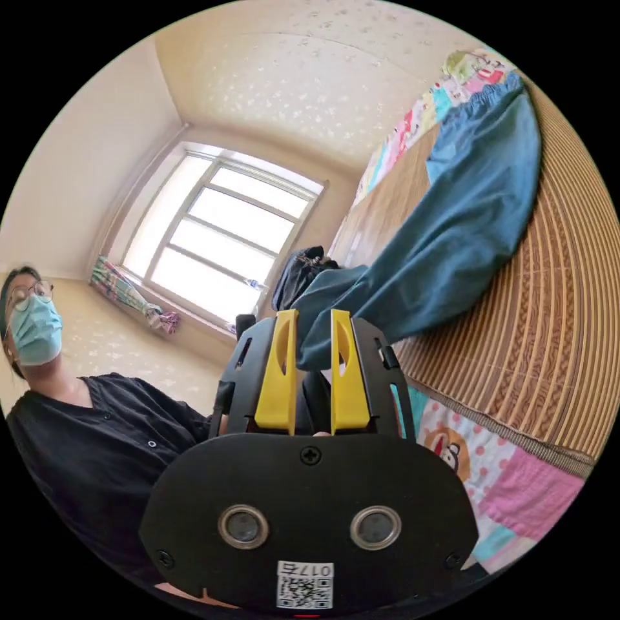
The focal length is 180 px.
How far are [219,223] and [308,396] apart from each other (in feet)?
6.477

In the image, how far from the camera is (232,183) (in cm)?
165.8

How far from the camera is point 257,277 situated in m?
1.771

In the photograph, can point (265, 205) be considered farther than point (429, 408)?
Yes

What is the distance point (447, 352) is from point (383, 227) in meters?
0.462

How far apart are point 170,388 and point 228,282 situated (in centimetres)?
115.1

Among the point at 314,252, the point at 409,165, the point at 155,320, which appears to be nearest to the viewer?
the point at 409,165

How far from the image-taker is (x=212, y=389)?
3.924 feet

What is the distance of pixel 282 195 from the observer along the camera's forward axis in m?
1.774

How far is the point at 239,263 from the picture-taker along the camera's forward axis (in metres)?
1.733

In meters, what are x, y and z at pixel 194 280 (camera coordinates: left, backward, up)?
(1.227, -1.661, 0.388)

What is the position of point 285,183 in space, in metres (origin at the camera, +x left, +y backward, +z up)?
(0.287, -1.699, 1.501)

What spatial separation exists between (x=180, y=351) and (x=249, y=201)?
5.545 feet

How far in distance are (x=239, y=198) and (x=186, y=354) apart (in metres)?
1.711

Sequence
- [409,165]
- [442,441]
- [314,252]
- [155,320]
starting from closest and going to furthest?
1. [442,441]
2. [409,165]
3. [314,252]
4. [155,320]

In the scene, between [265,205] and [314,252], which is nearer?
[314,252]

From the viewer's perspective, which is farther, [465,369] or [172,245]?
[172,245]

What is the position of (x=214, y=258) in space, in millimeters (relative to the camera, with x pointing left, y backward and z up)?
(1010, -1686, 621)

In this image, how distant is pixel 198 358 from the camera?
1494mm

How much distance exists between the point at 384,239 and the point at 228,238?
1.740 metres

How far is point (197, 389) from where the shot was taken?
3.598 feet

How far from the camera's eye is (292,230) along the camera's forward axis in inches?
68.12

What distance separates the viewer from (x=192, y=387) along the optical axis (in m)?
1.069
